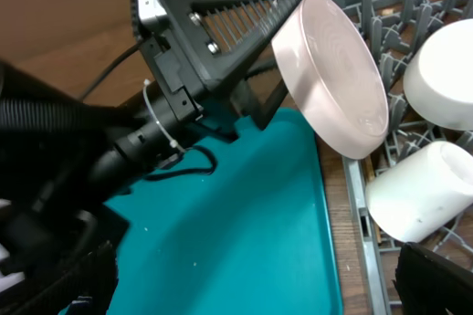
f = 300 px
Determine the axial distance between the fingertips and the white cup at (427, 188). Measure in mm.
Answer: 141 mm
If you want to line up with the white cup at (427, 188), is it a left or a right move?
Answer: right
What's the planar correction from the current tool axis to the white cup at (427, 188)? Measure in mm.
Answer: right 144 mm, then down 62 mm
